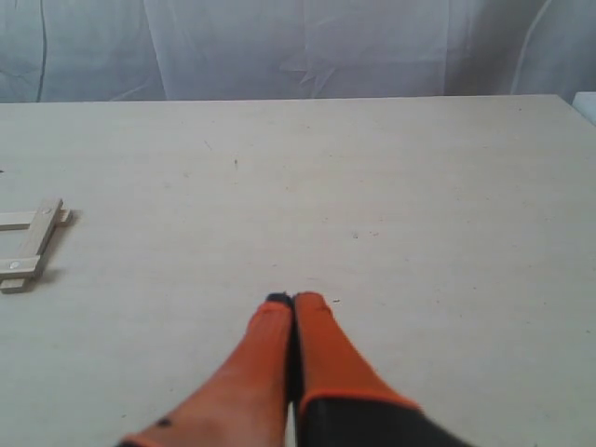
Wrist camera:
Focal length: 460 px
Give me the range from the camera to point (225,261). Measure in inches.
about 15.4 in
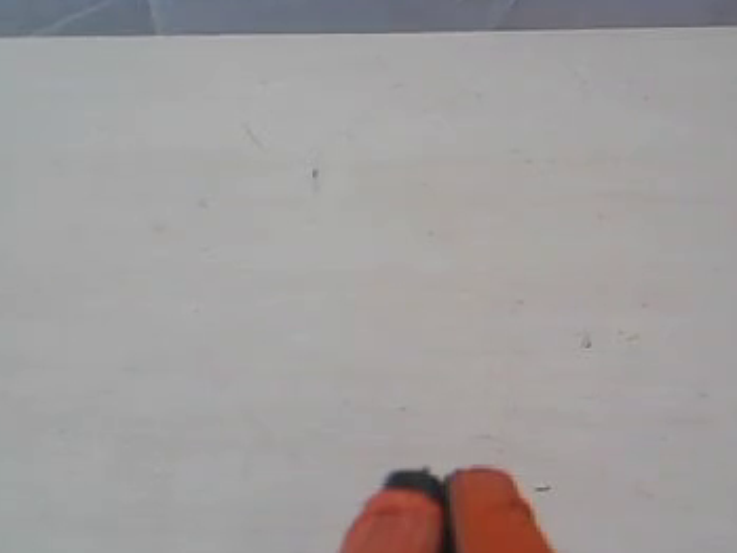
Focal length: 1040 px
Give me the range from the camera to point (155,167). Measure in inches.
about 21.4 in
